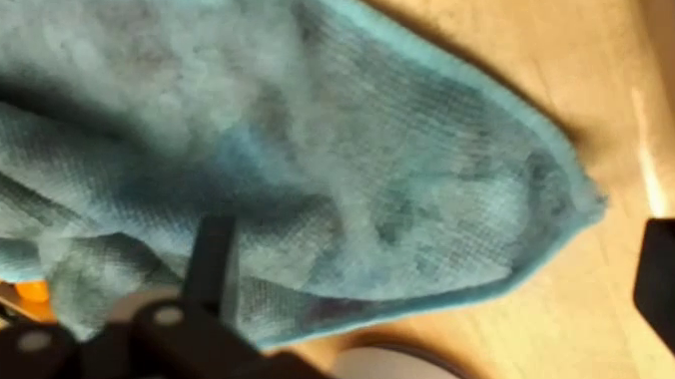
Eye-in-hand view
Which is the far one, the surface at (273, 254) or the surface at (464, 32)?
(A) the surface at (273, 254)
(B) the surface at (464, 32)
-> (A) the surface at (273, 254)
Guess how far the surface at (163, 219) is from the lens.
(A) 0.392 m
(B) 0.764 m
(C) 0.201 m
(D) 1.489 m
-> (C) 0.201 m
What depth would a depth sensor at the camera report for the surface at (415, 262)?
(A) 0.092 m
(B) 0.794 m
(C) 0.386 m
(D) 0.188 m
-> (D) 0.188 m
I want to know how far the surface at (668, 371) is from the camera.
(A) 0.144 m
(B) 0.222 m
-> (B) 0.222 m
Figure out whether the surface at (190, 207) or the surface at (560, 80) is nearer the camera.
(A) the surface at (190, 207)
(B) the surface at (560, 80)
-> (B) the surface at (560, 80)
What distance is there between the surface at (668, 371) and the surface at (163, 219)?
(A) 0.101 m
(B) 0.233 m
(C) 0.154 m
-> (C) 0.154 m
